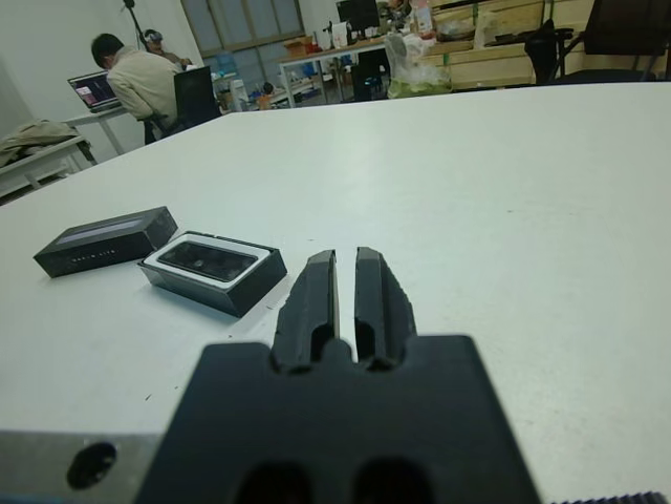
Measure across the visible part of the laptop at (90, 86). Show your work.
Actual size: about 24.7 cm
Endpoints: (86, 75), (98, 107)
Apparent size = sqrt((98 - 86)^2 + (107 - 75)^2) = 34 px
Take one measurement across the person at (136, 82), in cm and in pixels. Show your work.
Actual size: about 40.4 cm
Endpoints: (115, 96), (171, 62)
Apparent size = sqrt((171 - 115)^2 + (96 - 62)^2) = 66 px
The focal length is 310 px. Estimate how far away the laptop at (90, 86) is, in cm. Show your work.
Depth = focal length * actual size / apparent size = 310 * 24.7 / 34 = 225.2 cm
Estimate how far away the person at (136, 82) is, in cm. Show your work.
Depth = focal length * actual size / apparent size = 310 * 40.4 / 66 = 189.8 cm
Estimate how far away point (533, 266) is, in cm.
18.2
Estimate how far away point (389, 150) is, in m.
0.395
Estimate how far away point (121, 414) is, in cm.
15.5
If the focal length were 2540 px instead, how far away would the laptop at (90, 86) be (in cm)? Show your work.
Depth = focal length * actual size / apparent size = 2540 * 24.7 / 34 = 1845.2 cm
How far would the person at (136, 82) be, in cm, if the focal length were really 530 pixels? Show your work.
Depth = focal length * actual size / apparent size = 530 * 40.4 / 66 = 324.4 cm
